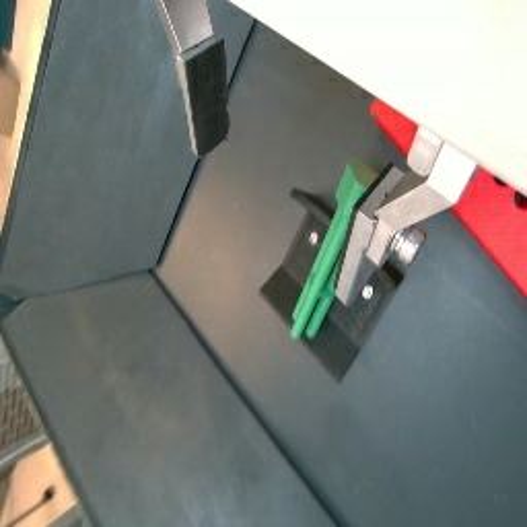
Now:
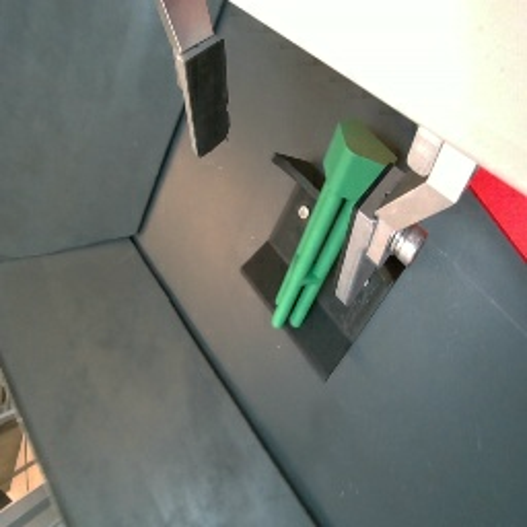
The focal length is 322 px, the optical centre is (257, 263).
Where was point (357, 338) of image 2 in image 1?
[364, 344]
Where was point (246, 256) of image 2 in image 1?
[261, 280]
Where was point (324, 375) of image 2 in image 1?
[337, 379]
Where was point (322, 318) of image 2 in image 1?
[333, 328]
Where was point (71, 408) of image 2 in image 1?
[100, 430]
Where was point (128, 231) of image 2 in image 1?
[148, 264]
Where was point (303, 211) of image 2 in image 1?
[313, 237]
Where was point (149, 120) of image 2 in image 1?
[170, 164]
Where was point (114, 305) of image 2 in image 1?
[136, 333]
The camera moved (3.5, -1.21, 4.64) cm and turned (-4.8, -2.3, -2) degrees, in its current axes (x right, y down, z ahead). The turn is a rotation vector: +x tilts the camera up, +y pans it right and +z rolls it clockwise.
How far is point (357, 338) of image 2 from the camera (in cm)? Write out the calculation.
In image 1: (364, 344)
Lens distortion: small, but non-square pixels can throw off triangulation
Depth ≈ 31.6 cm
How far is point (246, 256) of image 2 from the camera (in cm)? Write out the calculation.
In image 1: (261, 280)
Lens distortion: small
With the camera's turn undone = (261, 280) rotated by (4.8, 2.3, 2) degrees = (274, 253)
Disparity in x = 274 − 246 = 28 px
Pixels from centre = 274 − 257 = 17 px
Depth = (focal length × move right − pixels from centre × move ahead) / disparity = (322 × 3.5 − 17 × 4.64) / 28 = (1127 − 78.88) / 28 = 1048.12 / 28 = 37.4 cm
